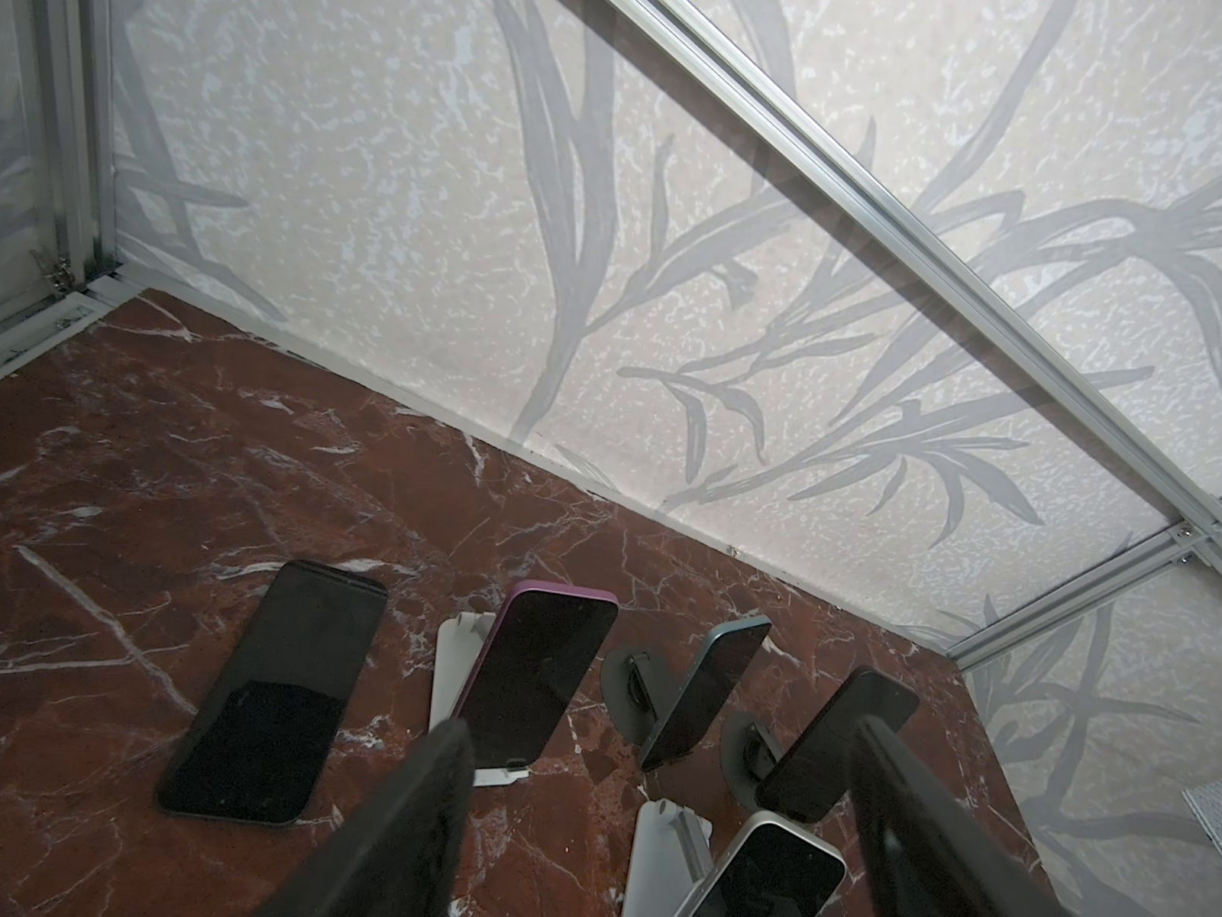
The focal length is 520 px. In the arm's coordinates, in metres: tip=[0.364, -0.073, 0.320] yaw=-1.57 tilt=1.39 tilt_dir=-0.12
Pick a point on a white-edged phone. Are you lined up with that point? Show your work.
White-edged phone: at (771, 866)
Spot straight below the gripper: below the picture
Error right in the picture: about 0.202 m
Error up in the picture: about 0.051 m
Picture right, in the arm's axes = (cos(yaw), sin(yaw)) = (cos(-1.57), sin(-1.57)) = (0.001, -1.000)
Picture up, in the arm's axes = (-sin(yaw), cos(yaw)) = (1.000, 0.001)
Move = error right * picture right + error up * picture up = 0.202 * (0.001, -1.000) + 0.051 * (1.000, 0.001) = (0.051, -0.202) m
Target = tip + move = (0.364, -0.073) + (0.051, -0.202) = (0.415, -0.275) m
Distance to move = sqrt(0.051^2 + (-0.202)^2) = 0.208 m
Lined up (within 0.02 m)? 0.208 >= 0.02, so no
